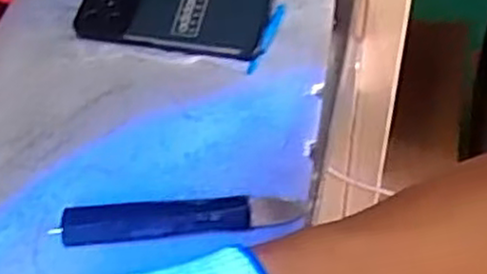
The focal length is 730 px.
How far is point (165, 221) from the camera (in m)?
0.504
